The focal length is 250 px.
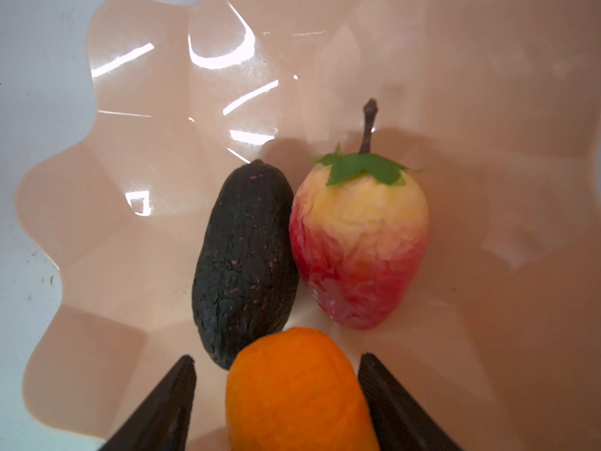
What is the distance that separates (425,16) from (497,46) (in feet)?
0.08

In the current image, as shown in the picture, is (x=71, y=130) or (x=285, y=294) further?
(x=71, y=130)

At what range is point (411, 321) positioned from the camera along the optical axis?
0.387ft

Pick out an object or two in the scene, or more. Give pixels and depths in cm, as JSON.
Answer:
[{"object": "green-capped strawberry", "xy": [356, 250], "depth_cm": 8.9}, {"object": "rough dark avocado", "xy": [244, 265], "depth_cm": 10.6}]

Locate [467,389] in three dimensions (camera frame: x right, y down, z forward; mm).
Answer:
(59, 55, 98)

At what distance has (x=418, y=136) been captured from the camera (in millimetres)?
109

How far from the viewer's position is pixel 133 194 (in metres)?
0.15

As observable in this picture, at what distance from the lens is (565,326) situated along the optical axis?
0.08 metres

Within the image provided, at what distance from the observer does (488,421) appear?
3.59 inches

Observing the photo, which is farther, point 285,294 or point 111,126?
point 111,126

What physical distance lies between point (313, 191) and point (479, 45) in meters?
0.07

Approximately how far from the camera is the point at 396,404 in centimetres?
7.1

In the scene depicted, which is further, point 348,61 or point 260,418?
point 348,61

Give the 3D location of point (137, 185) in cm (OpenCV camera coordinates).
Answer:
(-10.3, -2.3, 14.8)

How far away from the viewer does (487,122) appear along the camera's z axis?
9.5 centimetres

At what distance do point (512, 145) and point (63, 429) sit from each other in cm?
22.1

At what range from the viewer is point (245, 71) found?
0.424 ft

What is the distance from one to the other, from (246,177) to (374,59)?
7.0 centimetres
